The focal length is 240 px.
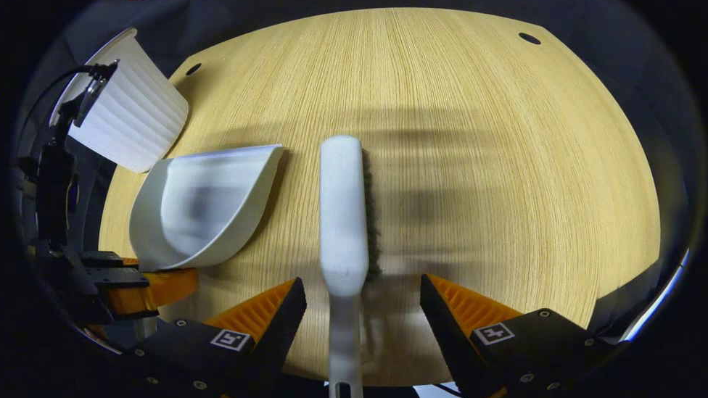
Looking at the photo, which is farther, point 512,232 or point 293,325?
point 512,232

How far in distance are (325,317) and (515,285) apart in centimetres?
16.3

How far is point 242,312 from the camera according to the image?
9.1 cm

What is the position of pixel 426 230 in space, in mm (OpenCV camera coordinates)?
(58, 30, 179)

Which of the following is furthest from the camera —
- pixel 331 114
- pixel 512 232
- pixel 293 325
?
pixel 331 114

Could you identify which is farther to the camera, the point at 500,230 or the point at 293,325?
the point at 500,230

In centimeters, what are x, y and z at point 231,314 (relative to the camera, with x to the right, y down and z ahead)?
(-5.8, 6.4, 8.7)

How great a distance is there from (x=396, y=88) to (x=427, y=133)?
0.242 ft

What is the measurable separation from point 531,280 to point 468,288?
6.3cm

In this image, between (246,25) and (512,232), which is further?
(246,25)

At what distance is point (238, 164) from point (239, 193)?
35mm

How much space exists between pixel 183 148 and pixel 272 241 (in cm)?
21.5

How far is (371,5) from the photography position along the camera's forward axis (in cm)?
30.0

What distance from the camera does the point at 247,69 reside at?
28.8 cm

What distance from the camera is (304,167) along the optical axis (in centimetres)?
21.2

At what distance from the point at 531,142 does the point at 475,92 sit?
90 mm

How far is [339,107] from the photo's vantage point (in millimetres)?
229

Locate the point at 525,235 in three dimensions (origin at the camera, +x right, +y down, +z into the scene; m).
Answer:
(0.150, 0.041, 0.162)

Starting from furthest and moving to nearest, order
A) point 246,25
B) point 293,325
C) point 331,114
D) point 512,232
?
point 246,25, point 331,114, point 512,232, point 293,325

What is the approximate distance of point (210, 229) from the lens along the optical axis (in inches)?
7.95

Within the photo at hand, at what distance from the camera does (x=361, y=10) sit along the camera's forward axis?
0.310 m

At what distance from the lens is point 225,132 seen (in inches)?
9.72

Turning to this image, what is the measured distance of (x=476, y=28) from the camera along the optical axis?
254 millimetres
